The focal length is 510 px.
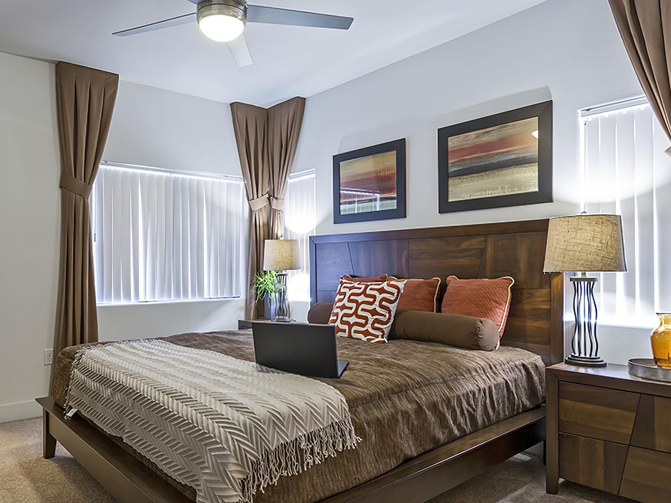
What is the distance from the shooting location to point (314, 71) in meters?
4.40

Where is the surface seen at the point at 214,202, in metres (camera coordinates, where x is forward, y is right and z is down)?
(4.94, -1.20, -0.48)

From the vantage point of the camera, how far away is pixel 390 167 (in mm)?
4230

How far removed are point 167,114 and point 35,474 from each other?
10.5 feet

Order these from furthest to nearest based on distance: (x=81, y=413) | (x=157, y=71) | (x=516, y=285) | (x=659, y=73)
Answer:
(x=157, y=71) > (x=516, y=285) > (x=659, y=73) > (x=81, y=413)

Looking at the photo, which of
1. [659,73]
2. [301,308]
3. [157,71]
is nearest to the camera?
[659,73]

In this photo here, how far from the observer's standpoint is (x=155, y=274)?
4479 millimetres

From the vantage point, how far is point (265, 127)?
526 cm

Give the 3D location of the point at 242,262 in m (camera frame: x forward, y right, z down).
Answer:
(5.14, -0.97, 0.11)

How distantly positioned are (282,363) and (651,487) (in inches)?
68.0

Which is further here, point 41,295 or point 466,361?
point 41,295

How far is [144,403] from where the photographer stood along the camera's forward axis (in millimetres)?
1910

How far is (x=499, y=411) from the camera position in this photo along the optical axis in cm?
277

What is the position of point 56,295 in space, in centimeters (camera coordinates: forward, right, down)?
(381, -224, 35)

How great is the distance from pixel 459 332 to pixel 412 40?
216 cm

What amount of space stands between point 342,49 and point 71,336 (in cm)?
306

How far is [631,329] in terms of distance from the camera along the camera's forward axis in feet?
9.97

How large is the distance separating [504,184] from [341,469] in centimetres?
237

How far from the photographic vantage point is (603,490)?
2.64 meters

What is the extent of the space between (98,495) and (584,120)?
3.42 meters

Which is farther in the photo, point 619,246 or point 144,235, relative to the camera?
point 144,235

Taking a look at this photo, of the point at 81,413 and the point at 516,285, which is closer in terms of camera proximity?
the point at 81,413

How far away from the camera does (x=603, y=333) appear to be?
3137 millimetres
